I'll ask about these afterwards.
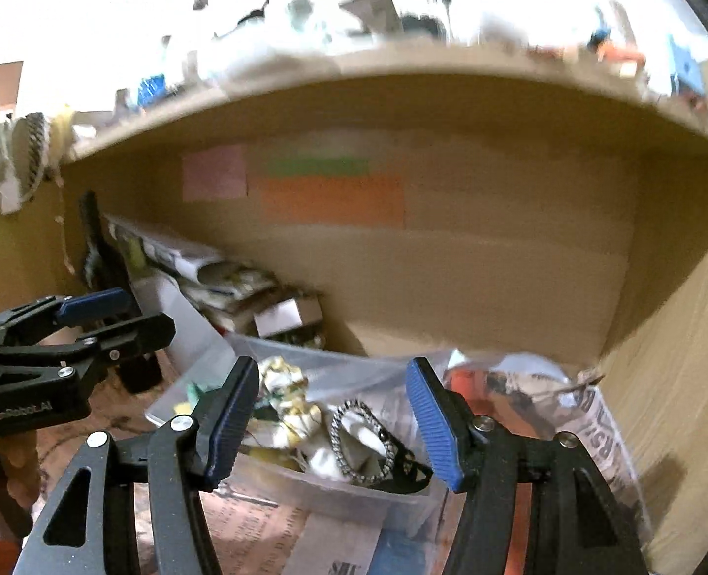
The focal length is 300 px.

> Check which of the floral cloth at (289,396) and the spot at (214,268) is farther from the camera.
The spot at (214,268) is deeper.
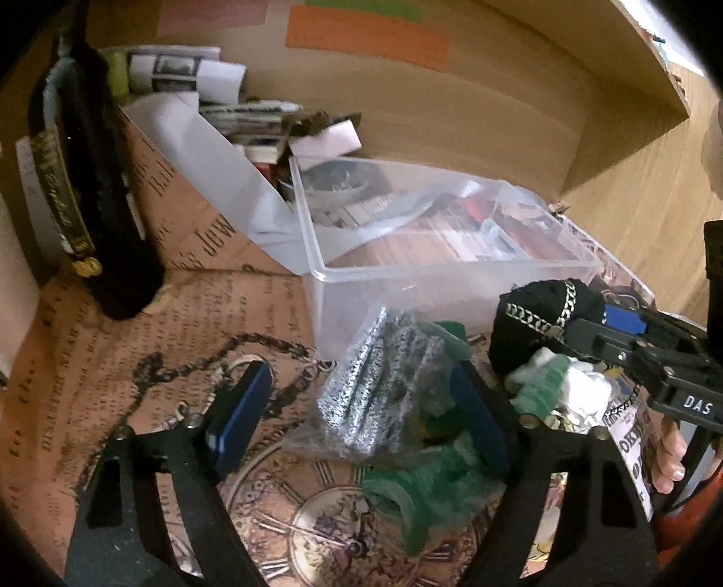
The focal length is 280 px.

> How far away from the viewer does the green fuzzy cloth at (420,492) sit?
3.2 in, roughly.
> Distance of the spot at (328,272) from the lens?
Around 4.4 in.
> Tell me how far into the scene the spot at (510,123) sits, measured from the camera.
The depth is 13.0 in.
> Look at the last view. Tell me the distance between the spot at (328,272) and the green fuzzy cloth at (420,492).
roughly 3.7 in
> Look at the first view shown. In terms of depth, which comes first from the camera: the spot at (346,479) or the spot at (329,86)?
That would be the spot at (329,86).
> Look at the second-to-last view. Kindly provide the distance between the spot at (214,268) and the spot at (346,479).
They're about 12.9 in apart.
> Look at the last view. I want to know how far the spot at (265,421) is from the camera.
Looks like 5.1 in.
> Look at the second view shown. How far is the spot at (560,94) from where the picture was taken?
Looks like 11.2 in.
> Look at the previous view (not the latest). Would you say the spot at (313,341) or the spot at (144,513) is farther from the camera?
The spot at (313,341) is more distant.
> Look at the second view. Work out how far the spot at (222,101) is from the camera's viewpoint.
Approximately 6.8 in.
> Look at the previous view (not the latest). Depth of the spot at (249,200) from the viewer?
16.9 in, roughly.
